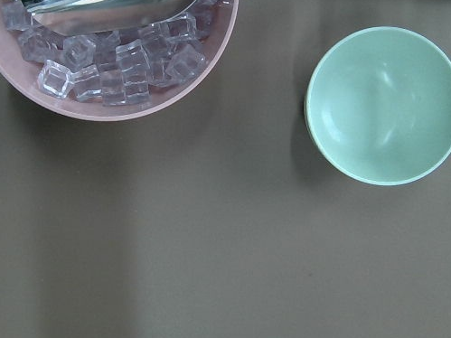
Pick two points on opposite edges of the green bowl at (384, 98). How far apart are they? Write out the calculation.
Actual size ≈ 13.3 cm
Opposite edges: (350, 175), (420, 35)
Apparent size = sqrt((420 - 350)^2 + (175 - 35)^2) = 157 px
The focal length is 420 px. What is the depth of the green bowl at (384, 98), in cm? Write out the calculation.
Depth = focal length * actual size / apparent size = 420 * 13.3 / 157 = 35.6 cm
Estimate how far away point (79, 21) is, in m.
0.325
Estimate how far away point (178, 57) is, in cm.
34.3
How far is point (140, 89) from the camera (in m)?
0.352
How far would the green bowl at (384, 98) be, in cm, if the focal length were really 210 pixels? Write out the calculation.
Depth = focal length * actual size / apparent size = 210 * 13.3 / 157 = 17.8 cm
